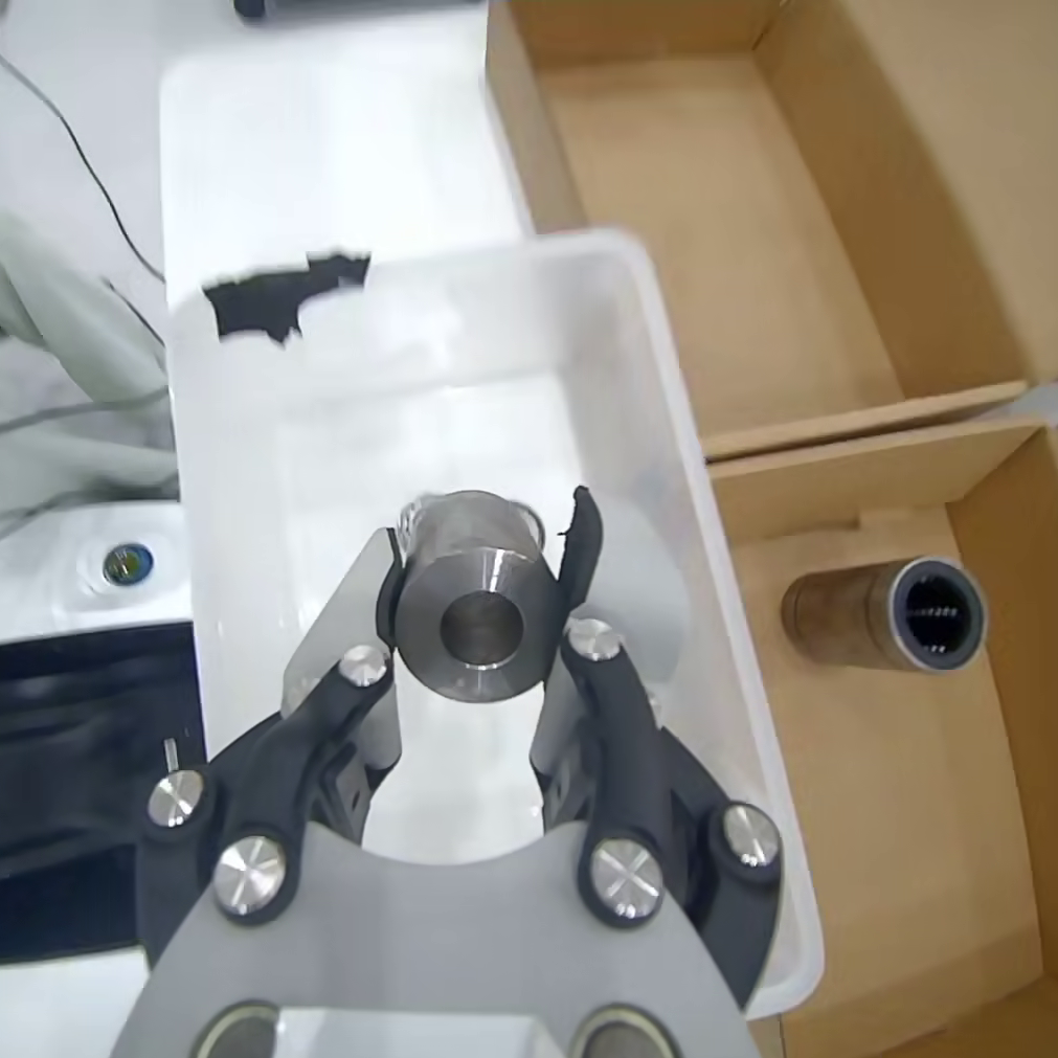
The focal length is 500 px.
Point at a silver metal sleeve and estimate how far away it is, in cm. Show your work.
Location: (470, 615)
Edges: (401, 592), (560, 601)
Size in the image = √((560 - 401)² + (601 - 592)²) = 159 px
Actual size ≈ 3.3 cm
Depth = focal length × actual size / size in the image = 500 × 3.3 / 159 = 10.4 cm
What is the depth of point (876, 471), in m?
0.228
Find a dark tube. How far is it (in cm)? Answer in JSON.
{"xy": [884, 622], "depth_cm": 19.9}
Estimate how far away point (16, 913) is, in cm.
44.6
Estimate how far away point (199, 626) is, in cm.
17.4
